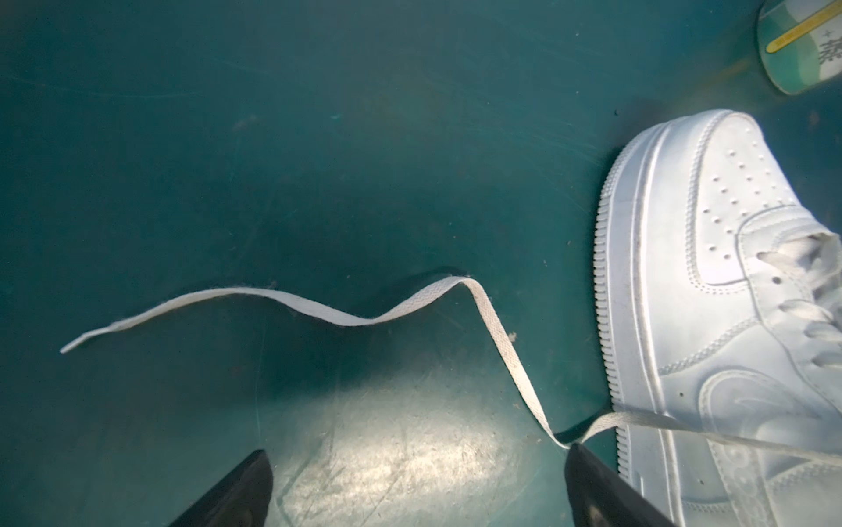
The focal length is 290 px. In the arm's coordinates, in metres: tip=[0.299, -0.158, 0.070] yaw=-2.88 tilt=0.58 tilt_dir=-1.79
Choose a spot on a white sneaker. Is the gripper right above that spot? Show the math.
White sneaker: pixel (717, 262)
Going straight down, the gripper lands at: (377, 403)
Error right in the picture: about 0.165 m
Error up in the picture: about 0.067 m
Picture right, in the arm's axes = (cos(yaw), sin(yaw)) = (cos(-2.88), sin(-2.88)) = (-0.966, -0.259)
Picture up, in the arm's axes = (-sin(yaw), cos(yaw)) = (0.259, -0.966)
Move = error right * picture right + error up * picture up = 0.165 * (-0.966, -0.259) + 0.067 * (0.259, -0.966) = (-0.142, -0.107) m
Target = tip + move = (0.299, -0.158) + (-0.142, -0.107) = (0.157, -0.265) m
Distance to move = sqrt((-0.142)^2 + (-0.107)^2) = 0.178 m
Lined up (within 0.02 m)? 0.178 >= 0.02, so no
